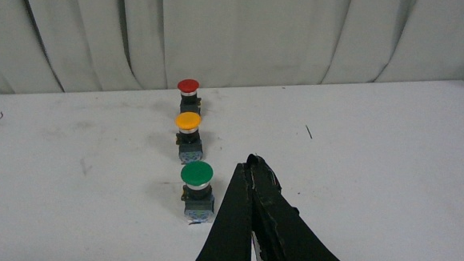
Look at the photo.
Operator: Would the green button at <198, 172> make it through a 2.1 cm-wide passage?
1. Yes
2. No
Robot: 2.
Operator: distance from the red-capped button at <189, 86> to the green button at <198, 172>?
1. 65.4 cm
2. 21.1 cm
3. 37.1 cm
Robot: 2.
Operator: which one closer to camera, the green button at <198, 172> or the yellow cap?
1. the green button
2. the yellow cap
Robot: 1.
